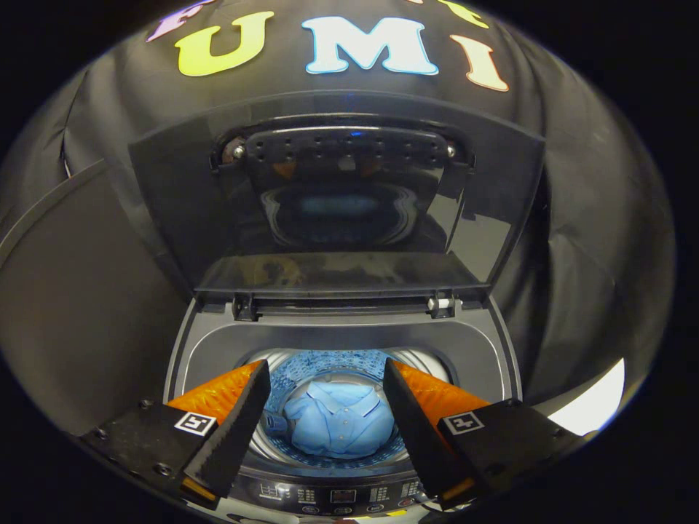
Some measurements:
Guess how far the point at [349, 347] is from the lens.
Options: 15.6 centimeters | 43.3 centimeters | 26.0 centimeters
26.0 centimeters
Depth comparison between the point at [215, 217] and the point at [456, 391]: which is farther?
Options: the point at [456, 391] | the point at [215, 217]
the point at [215, 217]
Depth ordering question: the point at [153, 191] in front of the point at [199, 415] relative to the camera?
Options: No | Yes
No
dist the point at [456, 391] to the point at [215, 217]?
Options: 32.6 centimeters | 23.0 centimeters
23.0 centimeters
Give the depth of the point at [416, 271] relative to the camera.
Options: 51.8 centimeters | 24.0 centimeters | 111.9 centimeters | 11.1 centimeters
24.0 centimeters
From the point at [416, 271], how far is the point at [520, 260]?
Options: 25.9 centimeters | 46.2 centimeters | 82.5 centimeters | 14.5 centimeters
82.5 centimeters
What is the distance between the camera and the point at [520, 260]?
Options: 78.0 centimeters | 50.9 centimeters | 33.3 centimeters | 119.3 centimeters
78.0 centimeters
